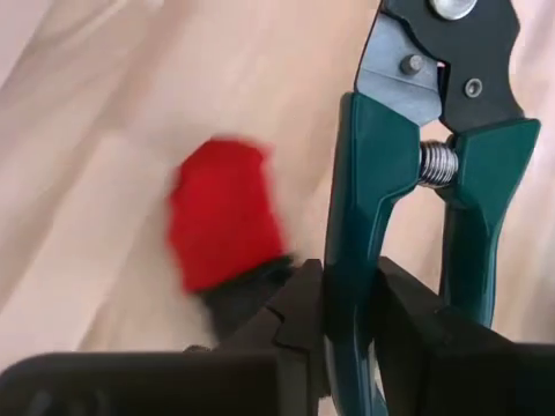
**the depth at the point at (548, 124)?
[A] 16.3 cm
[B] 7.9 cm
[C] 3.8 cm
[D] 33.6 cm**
D

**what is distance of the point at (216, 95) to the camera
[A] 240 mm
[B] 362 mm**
A

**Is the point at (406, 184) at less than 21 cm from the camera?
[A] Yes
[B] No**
A

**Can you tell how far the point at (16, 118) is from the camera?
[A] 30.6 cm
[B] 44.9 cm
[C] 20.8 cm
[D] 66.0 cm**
C

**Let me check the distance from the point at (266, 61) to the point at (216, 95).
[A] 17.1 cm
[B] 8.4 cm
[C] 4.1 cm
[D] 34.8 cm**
C

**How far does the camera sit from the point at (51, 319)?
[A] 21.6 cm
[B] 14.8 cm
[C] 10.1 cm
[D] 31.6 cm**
A

